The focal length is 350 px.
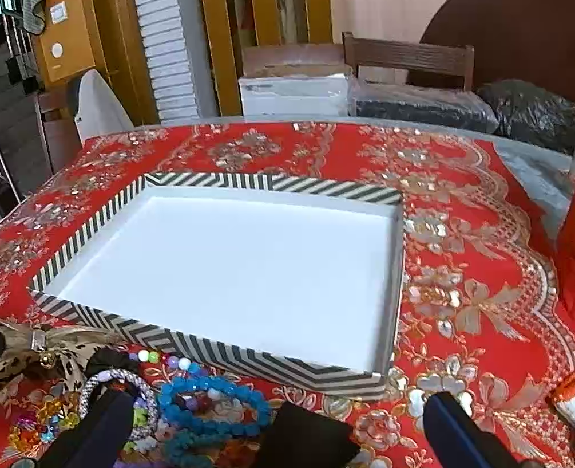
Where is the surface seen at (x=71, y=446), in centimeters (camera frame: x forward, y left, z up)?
(6.3, 5.5, -5.1)

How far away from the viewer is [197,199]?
43.3cm

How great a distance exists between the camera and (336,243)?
13.41 inches

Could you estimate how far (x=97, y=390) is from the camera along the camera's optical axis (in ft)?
0.67

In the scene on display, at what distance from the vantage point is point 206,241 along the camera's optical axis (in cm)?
35.8

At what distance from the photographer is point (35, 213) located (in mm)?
491

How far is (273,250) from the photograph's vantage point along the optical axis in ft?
1.11

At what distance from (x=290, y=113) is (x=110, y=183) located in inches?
17.45

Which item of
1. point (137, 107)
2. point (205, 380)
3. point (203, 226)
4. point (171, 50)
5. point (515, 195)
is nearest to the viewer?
point (205, 380)

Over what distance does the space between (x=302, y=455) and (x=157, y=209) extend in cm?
35.0

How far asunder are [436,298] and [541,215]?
213 mm

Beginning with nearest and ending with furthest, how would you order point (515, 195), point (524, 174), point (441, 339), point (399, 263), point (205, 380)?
point (205, 380)
point (441, 339)
point (399, 263)
point (515, 195)
point (524, 174)

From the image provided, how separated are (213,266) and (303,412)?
17.7 cm

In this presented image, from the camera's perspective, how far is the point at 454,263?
312 mm

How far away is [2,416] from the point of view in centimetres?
19.2

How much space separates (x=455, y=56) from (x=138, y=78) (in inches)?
43.62

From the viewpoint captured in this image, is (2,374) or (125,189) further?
(125,189)

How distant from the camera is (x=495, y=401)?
0.19 m

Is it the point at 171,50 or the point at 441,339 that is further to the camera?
the point at 171,50

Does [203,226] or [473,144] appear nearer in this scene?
[203,226]

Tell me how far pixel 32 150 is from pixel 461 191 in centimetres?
290.1

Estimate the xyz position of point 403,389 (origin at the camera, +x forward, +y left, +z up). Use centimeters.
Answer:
(21.1, -8.0, -10.2)

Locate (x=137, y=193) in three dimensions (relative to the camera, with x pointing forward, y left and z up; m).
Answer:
(0.431, 0.196, 0.058)
